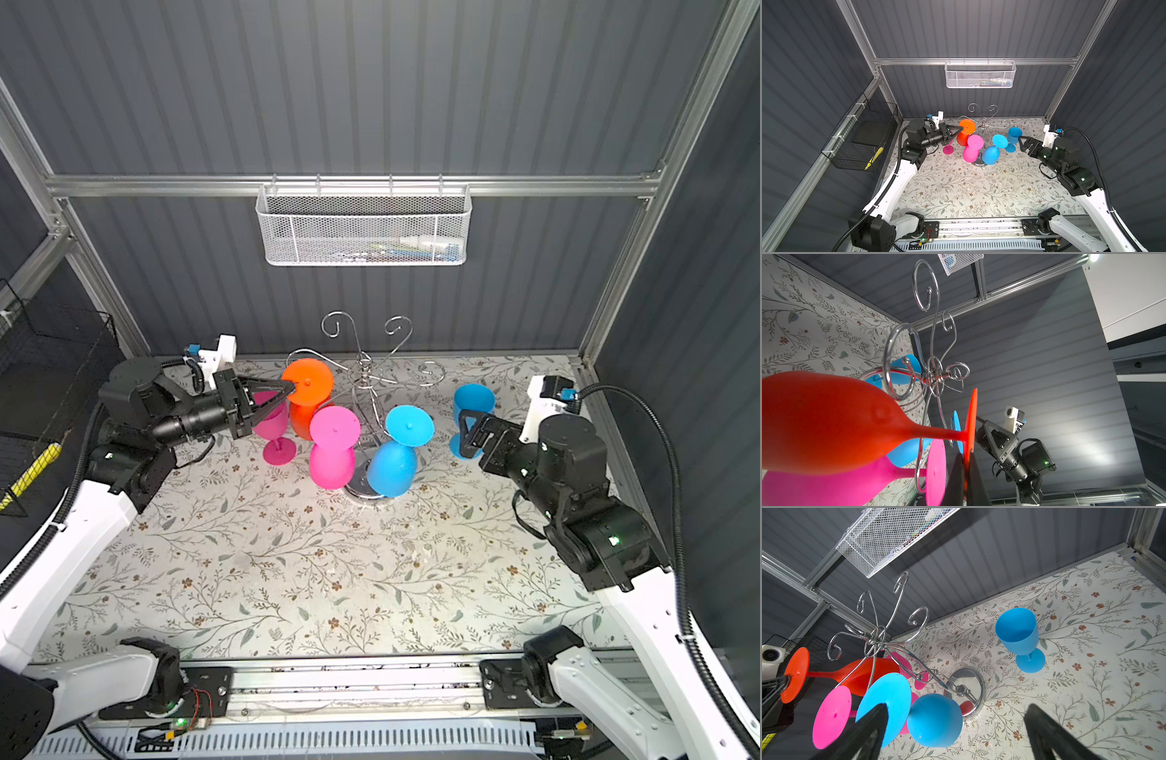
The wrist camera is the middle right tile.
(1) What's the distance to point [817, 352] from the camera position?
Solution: 351 mm.
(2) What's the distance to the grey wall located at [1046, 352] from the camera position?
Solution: 708 mm.
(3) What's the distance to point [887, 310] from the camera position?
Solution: 674 mm.
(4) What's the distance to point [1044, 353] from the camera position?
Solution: 710 mm.
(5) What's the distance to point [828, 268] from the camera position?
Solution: 425 mm.
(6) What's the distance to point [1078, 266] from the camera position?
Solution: 673 mm.
